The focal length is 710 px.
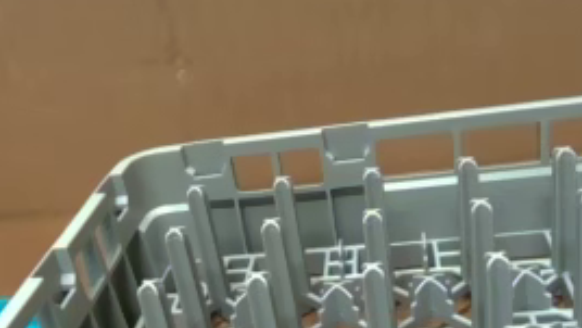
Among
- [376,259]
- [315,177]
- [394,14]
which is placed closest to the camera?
[376,259]

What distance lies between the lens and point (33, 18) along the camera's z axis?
600mm

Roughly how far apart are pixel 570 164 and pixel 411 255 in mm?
114

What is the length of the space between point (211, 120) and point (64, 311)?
0.297 metres

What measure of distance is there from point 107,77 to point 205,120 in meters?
0.093

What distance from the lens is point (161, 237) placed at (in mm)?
486

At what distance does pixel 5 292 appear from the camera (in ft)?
1.784

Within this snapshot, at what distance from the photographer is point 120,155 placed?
64.2 centimetres

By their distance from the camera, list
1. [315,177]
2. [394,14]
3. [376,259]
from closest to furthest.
1. [376,259]
2. [315,177]
3. [394,14]

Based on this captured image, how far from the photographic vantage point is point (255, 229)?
1.613 ft

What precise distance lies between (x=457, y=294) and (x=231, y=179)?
0.163 metres

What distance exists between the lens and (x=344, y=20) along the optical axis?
579 millimetres

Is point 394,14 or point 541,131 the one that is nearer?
point 541,131

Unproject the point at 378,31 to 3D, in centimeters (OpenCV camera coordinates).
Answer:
(7.0, -10.5, 58.0)

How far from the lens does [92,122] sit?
63.1 centimetres

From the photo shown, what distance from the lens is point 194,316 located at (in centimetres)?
39.3

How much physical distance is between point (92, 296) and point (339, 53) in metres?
0.303

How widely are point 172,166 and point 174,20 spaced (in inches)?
6.59

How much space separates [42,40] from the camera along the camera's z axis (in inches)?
23.85

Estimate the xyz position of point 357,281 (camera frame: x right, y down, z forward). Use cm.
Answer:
(4.2, 7.5, 44.8)

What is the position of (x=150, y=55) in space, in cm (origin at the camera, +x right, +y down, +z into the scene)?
(-12.0, -9.2, 60.2)

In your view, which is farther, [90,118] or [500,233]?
[90,118]

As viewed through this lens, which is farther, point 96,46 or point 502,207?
point 96,46
